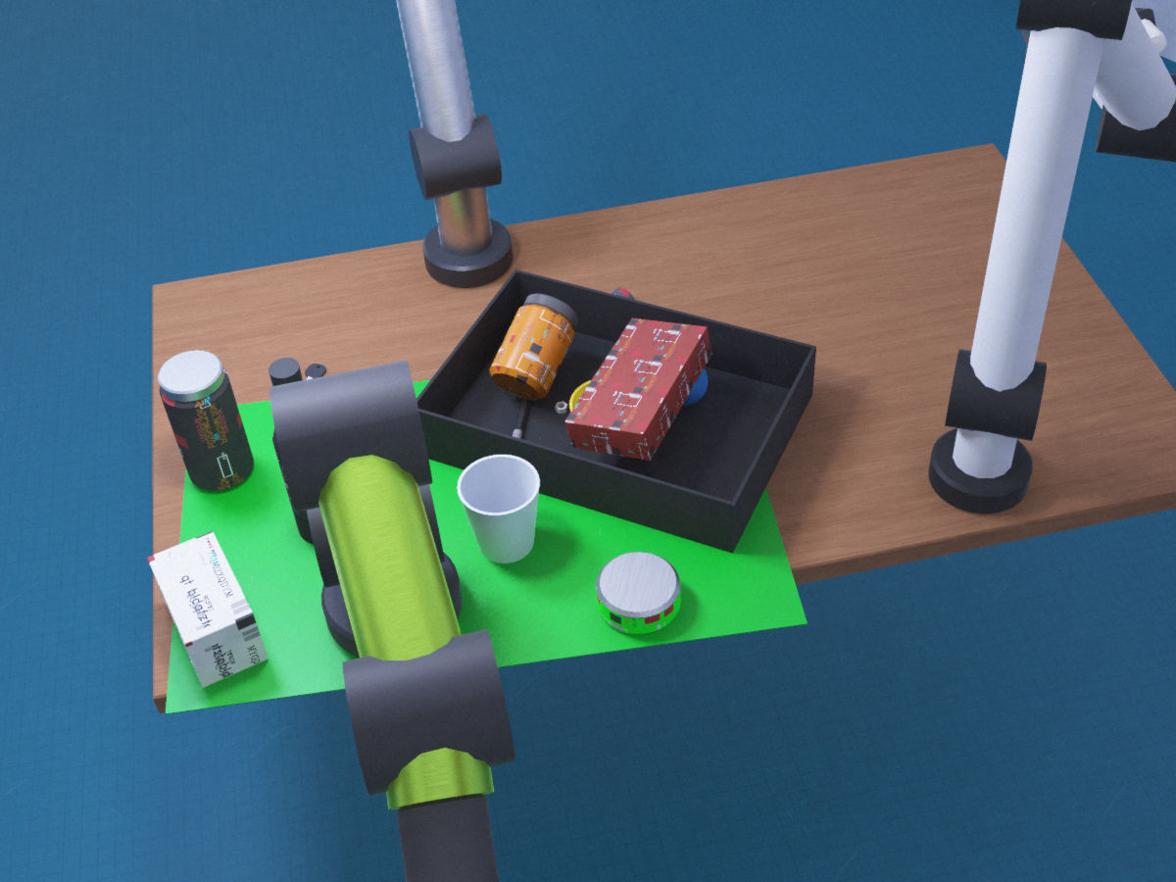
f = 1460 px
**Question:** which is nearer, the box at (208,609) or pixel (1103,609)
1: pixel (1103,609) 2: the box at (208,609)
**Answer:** 2: the box at (208,609)

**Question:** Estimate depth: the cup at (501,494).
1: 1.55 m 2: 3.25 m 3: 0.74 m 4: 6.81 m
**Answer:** 1: 1.55 m

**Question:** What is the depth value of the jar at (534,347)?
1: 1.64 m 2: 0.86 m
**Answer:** 1: 1.64 m

